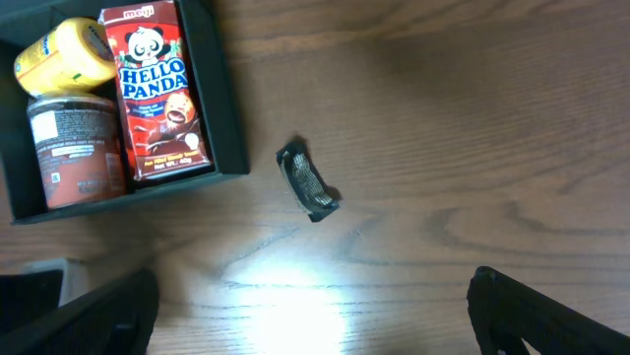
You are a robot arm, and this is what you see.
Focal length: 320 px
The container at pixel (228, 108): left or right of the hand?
left
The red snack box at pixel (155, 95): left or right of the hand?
left
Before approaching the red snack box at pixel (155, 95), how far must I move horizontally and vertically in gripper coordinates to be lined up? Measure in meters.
left: 0.128 meters, up: 0.024 meters
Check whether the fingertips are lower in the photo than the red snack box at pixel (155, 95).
yes
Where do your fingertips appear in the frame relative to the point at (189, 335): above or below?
above
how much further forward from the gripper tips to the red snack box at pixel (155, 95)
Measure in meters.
around 0.187 meters
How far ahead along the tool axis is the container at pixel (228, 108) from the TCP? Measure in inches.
around 9.7 inches
